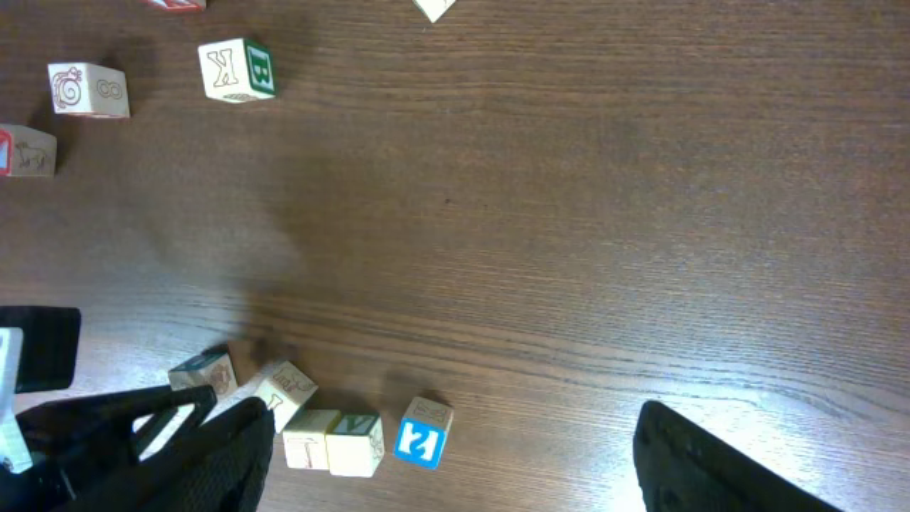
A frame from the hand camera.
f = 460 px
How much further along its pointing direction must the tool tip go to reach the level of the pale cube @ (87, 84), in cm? 23.9 cm
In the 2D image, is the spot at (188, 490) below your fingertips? yes
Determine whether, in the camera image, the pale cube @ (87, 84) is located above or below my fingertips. above
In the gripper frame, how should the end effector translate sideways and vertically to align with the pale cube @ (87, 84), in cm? 23.6 cm left / 4.9 cm up
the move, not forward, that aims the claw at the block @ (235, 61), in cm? 13.1 cm left / 6.2 cm up
